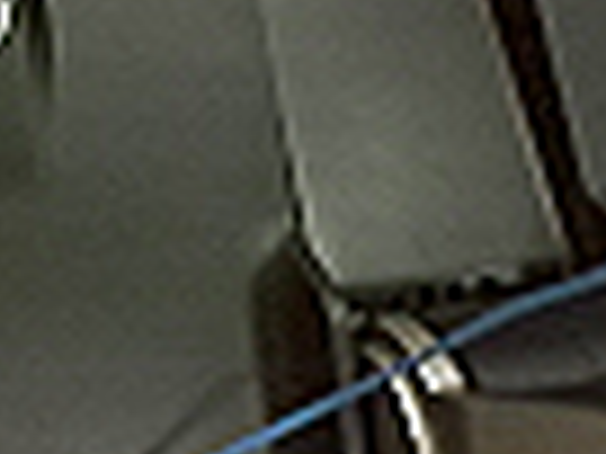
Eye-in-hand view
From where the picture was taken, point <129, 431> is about 40 cm away.
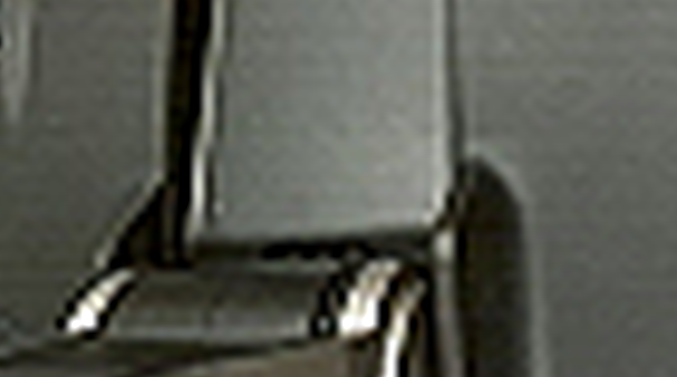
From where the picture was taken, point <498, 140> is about 43 cm away.
